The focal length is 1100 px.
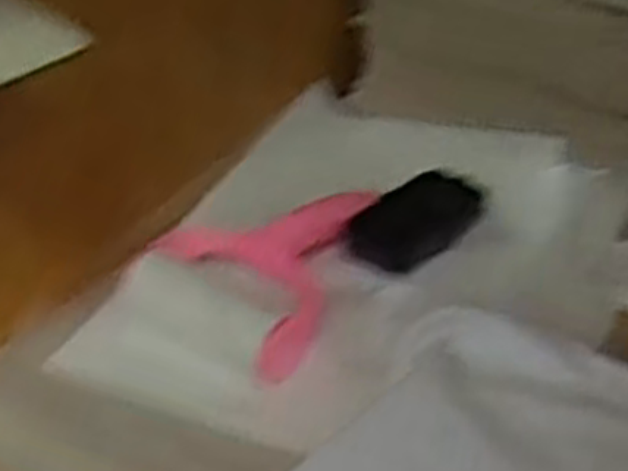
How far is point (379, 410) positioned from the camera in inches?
21.79

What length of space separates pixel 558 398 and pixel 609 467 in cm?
4.9

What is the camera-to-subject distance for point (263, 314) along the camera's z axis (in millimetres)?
645

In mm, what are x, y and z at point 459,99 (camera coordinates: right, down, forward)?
(108, -101, 808)

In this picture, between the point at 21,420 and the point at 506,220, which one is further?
the point at 506,220

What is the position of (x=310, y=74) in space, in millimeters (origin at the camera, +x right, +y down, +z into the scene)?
(-3, -158, 1073)

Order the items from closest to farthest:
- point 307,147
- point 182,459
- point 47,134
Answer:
point 182,459, point 47,134, point 307,147

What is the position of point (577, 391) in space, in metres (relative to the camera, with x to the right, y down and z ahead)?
(0.148, 0.088, 0.615)

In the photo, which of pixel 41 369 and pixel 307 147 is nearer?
pixel 41 369

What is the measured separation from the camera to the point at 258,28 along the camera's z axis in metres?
1.022

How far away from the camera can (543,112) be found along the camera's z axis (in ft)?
2.547

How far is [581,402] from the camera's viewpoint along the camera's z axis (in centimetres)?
60.9

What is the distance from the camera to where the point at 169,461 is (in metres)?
0.581

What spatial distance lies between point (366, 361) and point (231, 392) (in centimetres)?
7.7

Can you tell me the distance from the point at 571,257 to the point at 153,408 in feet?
0.970

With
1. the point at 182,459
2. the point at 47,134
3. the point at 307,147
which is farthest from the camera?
the point at 307,147

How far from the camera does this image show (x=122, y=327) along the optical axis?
63.5 centimetres

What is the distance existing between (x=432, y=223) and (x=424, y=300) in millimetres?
93

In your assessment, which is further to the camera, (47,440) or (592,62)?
(592,62)

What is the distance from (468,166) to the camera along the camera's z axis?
2.460 feet

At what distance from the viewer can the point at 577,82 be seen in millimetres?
748

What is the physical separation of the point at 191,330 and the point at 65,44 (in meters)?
0.237

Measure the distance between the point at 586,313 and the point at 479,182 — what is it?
117 millimetres
